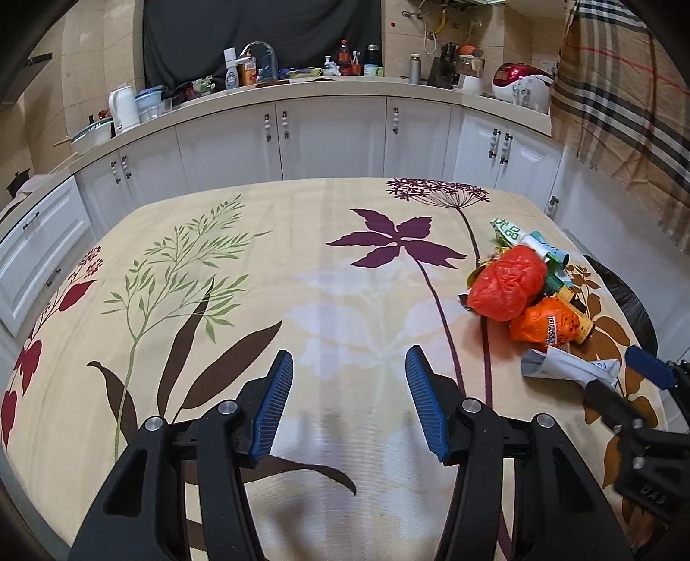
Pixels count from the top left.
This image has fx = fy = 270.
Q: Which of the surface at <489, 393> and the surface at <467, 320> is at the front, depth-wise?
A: the surface at <489, 393>
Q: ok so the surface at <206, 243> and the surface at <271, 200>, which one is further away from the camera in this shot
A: the surface at <271, 200>
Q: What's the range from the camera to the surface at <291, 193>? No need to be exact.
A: 0.36 meters
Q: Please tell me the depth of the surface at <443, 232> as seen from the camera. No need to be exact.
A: 0.28 meters
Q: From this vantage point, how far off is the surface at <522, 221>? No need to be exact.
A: 0.31 meters
